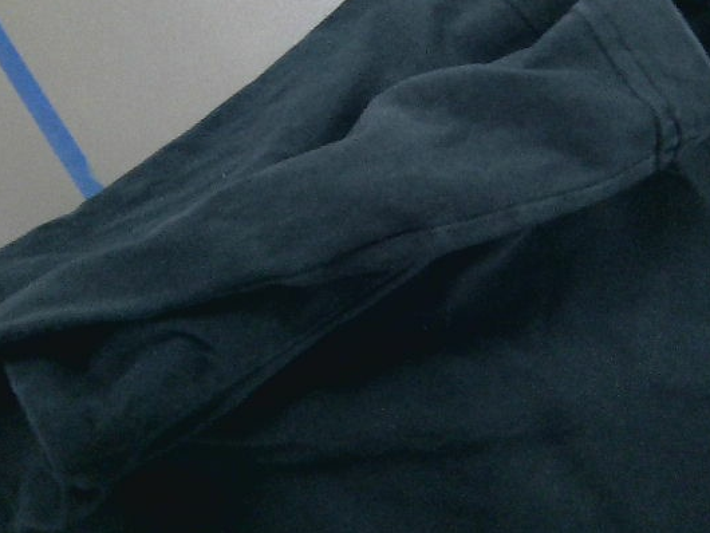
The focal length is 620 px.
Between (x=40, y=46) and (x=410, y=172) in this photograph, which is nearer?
(x=410, y=172)

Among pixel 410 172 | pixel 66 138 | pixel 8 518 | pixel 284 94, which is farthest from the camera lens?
pixel 66 138

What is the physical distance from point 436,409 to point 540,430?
0.036 m

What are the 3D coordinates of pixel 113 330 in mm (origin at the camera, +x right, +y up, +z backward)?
(-74, -19, -194)

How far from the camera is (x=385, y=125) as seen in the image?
0.632 feet

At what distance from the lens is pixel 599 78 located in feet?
0.634

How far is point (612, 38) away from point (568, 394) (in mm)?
120

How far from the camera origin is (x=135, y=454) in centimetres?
18.7

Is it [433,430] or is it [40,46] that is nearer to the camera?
[433,430]

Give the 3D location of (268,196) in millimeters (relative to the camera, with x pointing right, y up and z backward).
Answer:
(-26, 22, -191)

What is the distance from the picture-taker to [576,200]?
189 mm

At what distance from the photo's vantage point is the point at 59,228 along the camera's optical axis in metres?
0.257

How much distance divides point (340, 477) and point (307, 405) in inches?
1.11

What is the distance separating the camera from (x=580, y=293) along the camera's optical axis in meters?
0.217

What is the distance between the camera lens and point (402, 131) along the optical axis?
0.627ft

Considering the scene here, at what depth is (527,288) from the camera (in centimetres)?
21.6

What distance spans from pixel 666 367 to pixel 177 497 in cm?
17.6

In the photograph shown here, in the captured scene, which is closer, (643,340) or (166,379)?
(166,379)

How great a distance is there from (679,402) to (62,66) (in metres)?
0.284

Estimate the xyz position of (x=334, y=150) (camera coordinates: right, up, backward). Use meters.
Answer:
(-0.006, 0.036, -0.192)

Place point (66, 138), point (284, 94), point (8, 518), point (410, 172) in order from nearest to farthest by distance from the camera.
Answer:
point (410, 172)
point (8, 518)
point (284, 94)
point (66, 138)

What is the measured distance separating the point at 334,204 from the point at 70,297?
0.286 feet

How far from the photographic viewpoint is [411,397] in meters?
0.215
